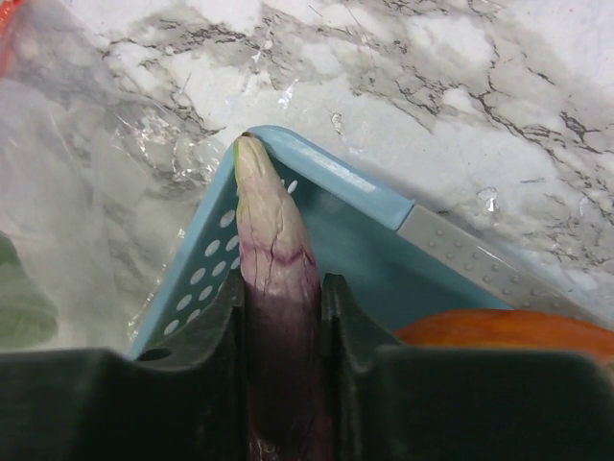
Guess how far the spot at pixel (267, 22) is from the lens. Answer: approx. 20.8 cm
How far does the spot at pixel (541, 67) sit from the spot at pixel (115, 71)? Answer: approx. 24.6 cm
How far back from the spot at pixel (192, 253) is the spot at pixel (115, 71) along the optical axis? Answer: approx. 9.8 cm
How much distance separates the camera from the spot at pixel (349, 182)? Answer: approx. 12.2 cm
Which one's nearer, the spot at pixel (351, 278) or the spot at pixel (553, 307)? Answer: the spot at pixel (553, 307)
For this image, determine the depth of the spot at pixel (541, 67). Answer: approx. 17.0 cm
